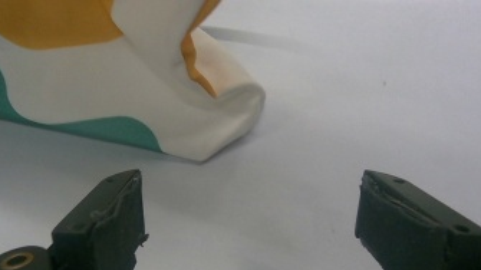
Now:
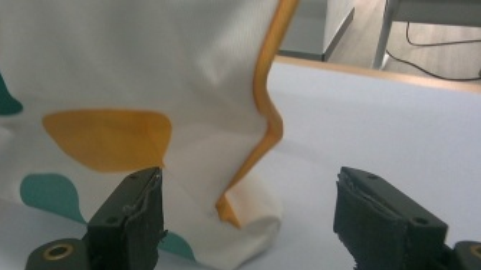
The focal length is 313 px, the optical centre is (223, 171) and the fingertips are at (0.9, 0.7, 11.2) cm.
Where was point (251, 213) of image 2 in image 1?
[228, 80]
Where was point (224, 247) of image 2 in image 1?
[195, 131]
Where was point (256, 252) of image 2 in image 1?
[235, 136]
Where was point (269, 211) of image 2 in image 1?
[249, 80]
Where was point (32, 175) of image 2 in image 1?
out of view
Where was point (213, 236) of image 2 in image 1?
[180, 118]
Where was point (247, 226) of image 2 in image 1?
[223, 95]
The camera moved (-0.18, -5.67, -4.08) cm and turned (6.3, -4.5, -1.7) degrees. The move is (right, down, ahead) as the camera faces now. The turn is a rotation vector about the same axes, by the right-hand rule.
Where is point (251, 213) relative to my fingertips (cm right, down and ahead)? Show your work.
Match in image 1: (228, 80)
Lens distortion: small
Without the rotation = (228, 80) rotated by (-6.3, 4.5, 1.7) degrees = (254, 117)
Shift in y = 117 - 213 = -96 px
Pixels from centre = 117 - 171 = -54 px
Depth = (focal length * move down - pixels from centre * move ahead) / shift = (313 * (-5.67) - (-54) * (-4.08)) / (-96) = (-1774.71 - 220.32) / (-96) = -1995.03 / (-96) = 20.8 cm
Right of the camera = (x - centre x) * depth / focal length = (251 - 223) * 20.8 / 313 = 1.9 cm
Down from the camera = (y - centre y) * depth / focal length = (213 - 171) * 20.8 / 313 = 2.8 cm
Offset = (right, down, depth) - fingertips = (1.9, 2.8, 20.8) - (0.9, 0.7, 11.2) = (1.0, 2.1, 9.6) cm
Would the fingertips close on that exact spot? no
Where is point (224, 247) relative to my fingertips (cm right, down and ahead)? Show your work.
Match in image 1: (195, 131)
Lens distortion: small
Without the rotation = (195, 131) rotated by (-6.3, 4.5, 1.7) degrees = (220, 165)
Shift in y = 165 - 247 = -82 px
Pixels from centre = 165 - 171 = -6 px
Depth = (focal length * move down - pixels from centre * move ahead) / shift = (313 * (-5.67) - (-6) * (-4.08)) / (-82) = (-1774.71 - 24.48) / (-82) = -1799.19 / (-82) = 21.9 cm
Right of the camera = (x - centre x) * depth / focal length = (224 - 223) * 21.9 / 313 = 0.1 cm
Down from the camera = (y - centre y) * depth / focal length = (247 - 171) * 21.9 / 313 = 5.3 cm
Offset = (right, down, depth) - fingertips = (0.1, 5.3, 21.9) - (0.9, 0.7, 11.2) = (-0.8, 4.6, 10.7) cm
Would the fingertips close on that exact spot? no
